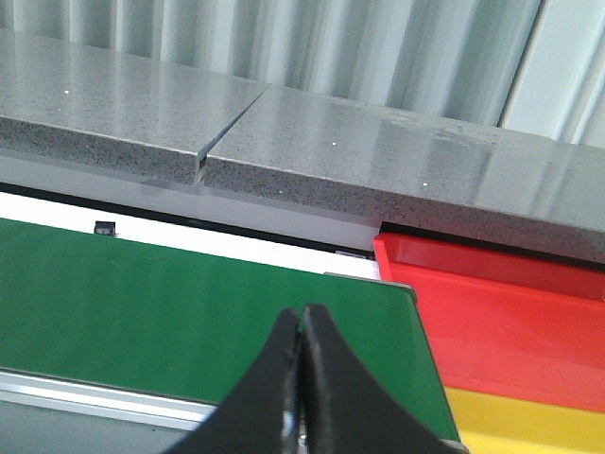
Determine how far the end effector tips are from the red tray near (x=515, y=323). Measure in m. Number only.

0.444

Which way is the yellow tray near (x=496, y=425) from the fingertips, left or right, and how far, in m? Number only. Count left as positive.

-0.140

How much do I need to move up or down, in my own frame, to center the gripper on the yellow tray near (x=496, y=425), in m? Number only. Use signs: + is up.

-0.193

How far into the scene is the yellow tray near (x=496, y=425), counting from the camera, in m? Number only.

0.344

